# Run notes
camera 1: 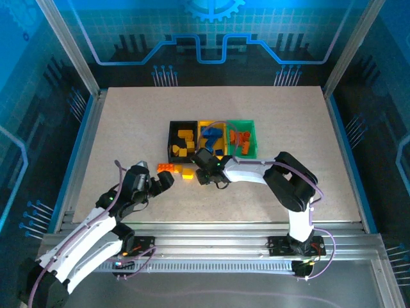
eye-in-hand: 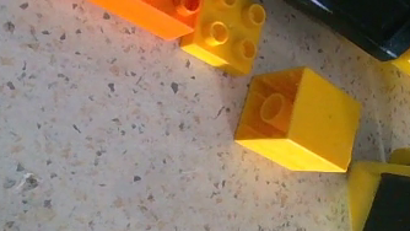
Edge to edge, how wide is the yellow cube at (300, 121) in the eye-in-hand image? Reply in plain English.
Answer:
4.9 centimeters or so.
